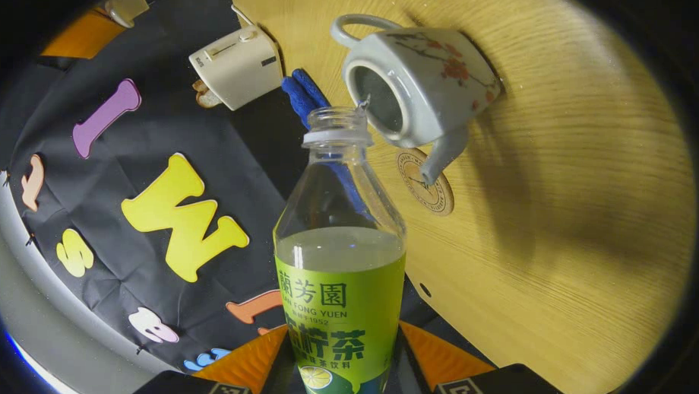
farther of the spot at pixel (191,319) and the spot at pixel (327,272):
spot at pixel (191,319)
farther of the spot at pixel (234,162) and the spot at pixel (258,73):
spot at pixel (234,162)
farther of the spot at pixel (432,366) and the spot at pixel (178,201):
spot at pixel (178,201)
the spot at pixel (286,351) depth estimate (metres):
0.100
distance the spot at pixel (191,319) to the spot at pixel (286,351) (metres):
0.950
